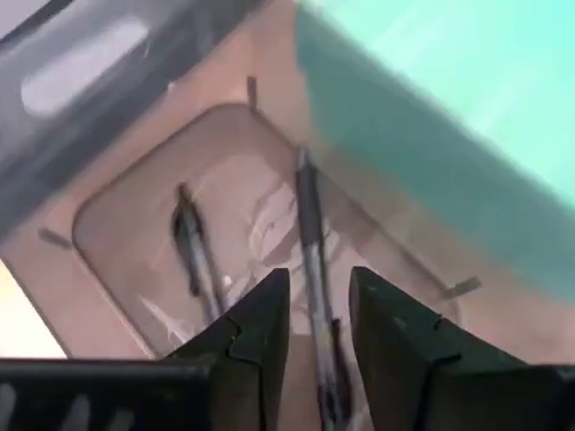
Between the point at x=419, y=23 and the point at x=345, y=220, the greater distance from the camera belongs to the point at x=419, y=23.
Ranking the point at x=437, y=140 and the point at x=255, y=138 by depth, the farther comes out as the point at x=255, y=138.
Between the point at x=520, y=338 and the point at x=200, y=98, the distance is 19.9 cm.
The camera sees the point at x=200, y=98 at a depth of 21.7 cm.
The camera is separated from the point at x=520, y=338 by 17.0 cm.
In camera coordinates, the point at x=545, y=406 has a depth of 3.6 cm.
